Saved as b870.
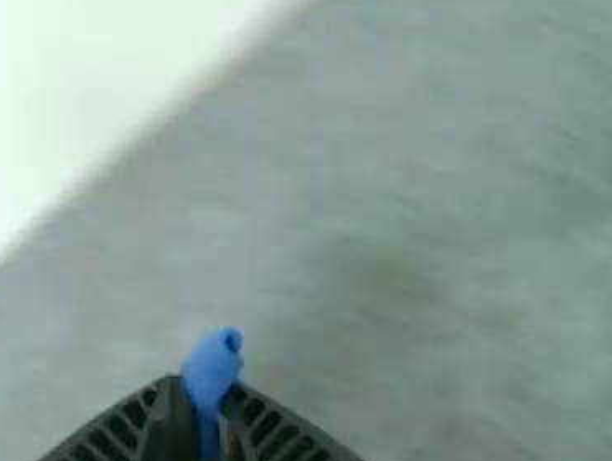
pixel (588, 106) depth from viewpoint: 0.441 m
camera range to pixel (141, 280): 0.458 m
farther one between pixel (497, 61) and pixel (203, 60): pixel (203, 60)
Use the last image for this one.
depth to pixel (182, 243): 0.465 m
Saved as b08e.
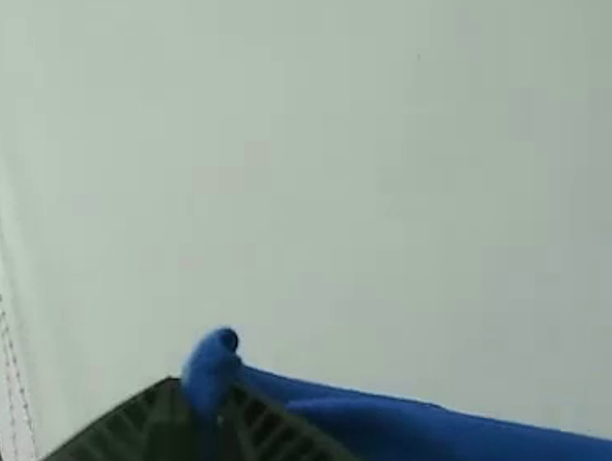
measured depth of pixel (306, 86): 0.593 m
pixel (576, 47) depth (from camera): 0.562 m
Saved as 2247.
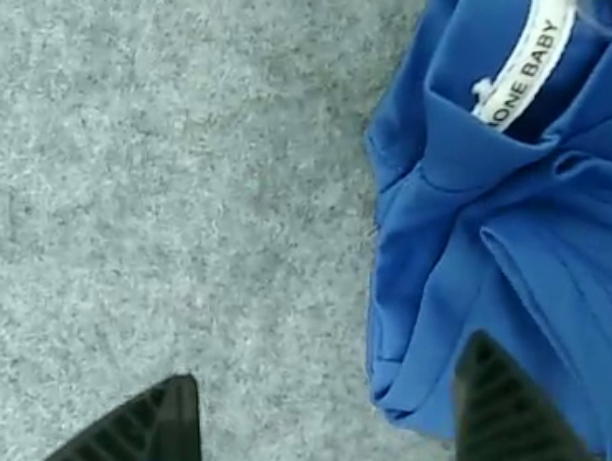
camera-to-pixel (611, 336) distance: 0.203 m
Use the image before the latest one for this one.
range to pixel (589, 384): 0.563 m
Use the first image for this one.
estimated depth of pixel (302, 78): 0.511 m
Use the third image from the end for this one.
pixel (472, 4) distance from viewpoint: 0.505 m
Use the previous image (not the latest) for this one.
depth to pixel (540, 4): 0.565 m
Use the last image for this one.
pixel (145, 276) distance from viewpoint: 0.203 m
